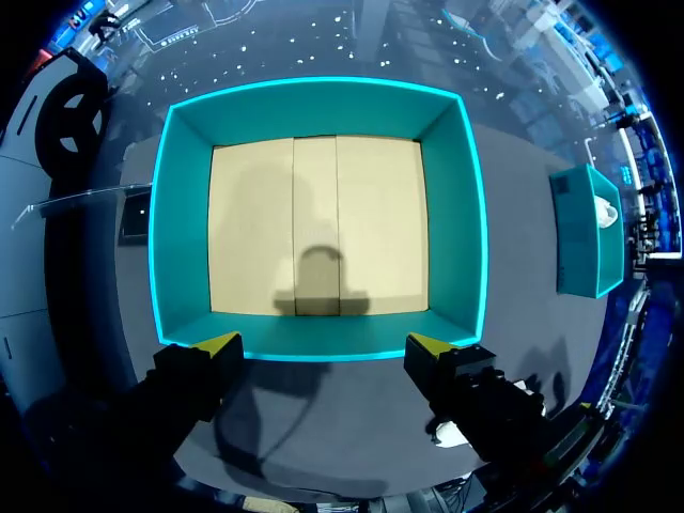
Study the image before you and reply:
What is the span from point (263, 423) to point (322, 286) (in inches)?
12.09

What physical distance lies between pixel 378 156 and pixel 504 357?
48.9 cm

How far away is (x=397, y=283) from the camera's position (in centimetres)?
33.8

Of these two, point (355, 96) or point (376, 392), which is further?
point (376, 392)

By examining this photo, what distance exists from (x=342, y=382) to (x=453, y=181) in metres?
0.352

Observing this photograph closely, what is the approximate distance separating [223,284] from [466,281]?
0.346m

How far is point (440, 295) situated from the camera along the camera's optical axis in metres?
0.301

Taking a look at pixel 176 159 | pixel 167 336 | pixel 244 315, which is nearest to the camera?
pixel 167 336

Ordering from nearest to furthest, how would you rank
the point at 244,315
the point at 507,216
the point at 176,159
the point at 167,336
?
the point at 167,336 → the point at 176,159 → the point at 244,315 → the point at 507,216

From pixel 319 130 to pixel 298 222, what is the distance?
147 mm

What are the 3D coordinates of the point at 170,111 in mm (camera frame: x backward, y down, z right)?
(-187, -184, -209)

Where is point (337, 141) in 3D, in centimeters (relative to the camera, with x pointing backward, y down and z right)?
(-32.8, -18.1, 0.5)

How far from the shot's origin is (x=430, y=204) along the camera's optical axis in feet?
1.070

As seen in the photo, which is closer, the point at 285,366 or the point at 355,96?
the point at 355,96

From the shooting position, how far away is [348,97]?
0.228m

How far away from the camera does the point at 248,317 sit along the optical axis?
1.024ft

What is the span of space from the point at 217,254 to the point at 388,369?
0.340m

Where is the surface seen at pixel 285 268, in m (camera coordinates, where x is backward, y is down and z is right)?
(-0.331, 0.019, -0.072)

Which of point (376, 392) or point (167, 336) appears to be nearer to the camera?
point (167, 336)

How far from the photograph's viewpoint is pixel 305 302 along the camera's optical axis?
1.092ft

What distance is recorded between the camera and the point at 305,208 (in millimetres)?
330

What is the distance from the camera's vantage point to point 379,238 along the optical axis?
335 mm

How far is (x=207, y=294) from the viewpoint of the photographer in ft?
1.061
